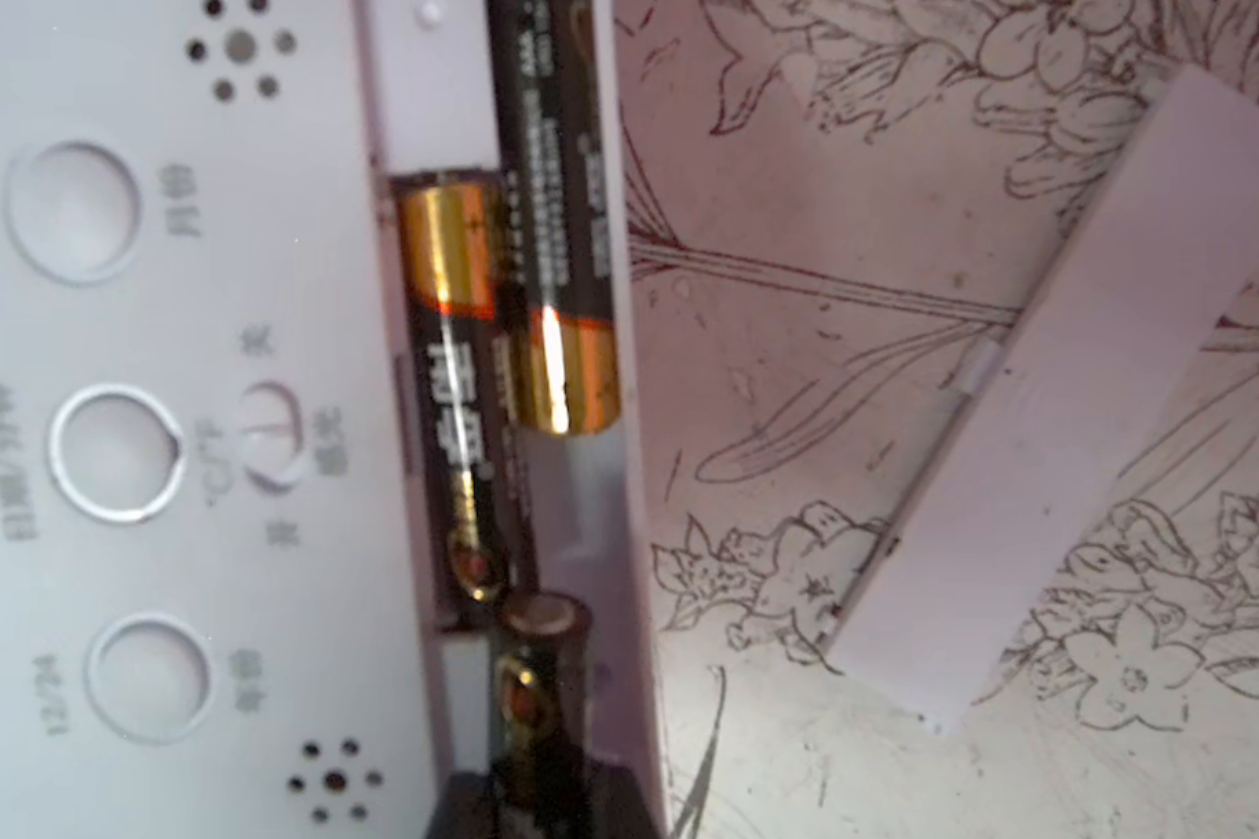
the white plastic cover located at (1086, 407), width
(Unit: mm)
27 mm.
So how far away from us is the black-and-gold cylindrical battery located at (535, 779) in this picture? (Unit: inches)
3.5 in.
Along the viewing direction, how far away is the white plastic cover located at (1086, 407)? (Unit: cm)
13.5 cm.
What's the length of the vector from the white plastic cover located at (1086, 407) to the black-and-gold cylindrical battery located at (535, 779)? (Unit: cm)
9.7 cm.
